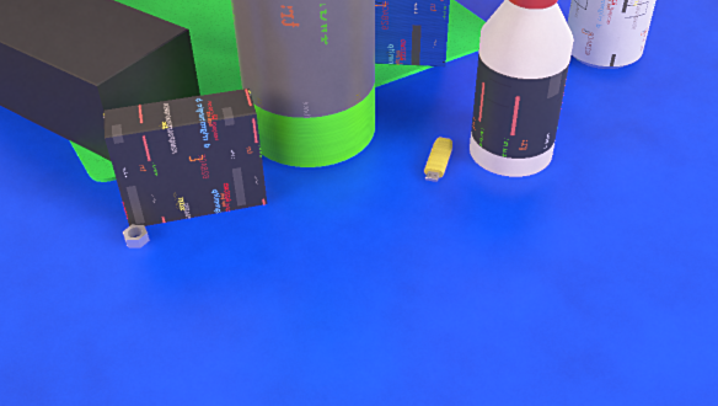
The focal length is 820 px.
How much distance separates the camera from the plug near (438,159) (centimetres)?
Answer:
53.8cm
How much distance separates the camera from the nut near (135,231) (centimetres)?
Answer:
49.6cm
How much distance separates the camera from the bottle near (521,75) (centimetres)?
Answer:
48.3cm
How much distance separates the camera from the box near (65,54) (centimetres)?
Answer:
52.7cm
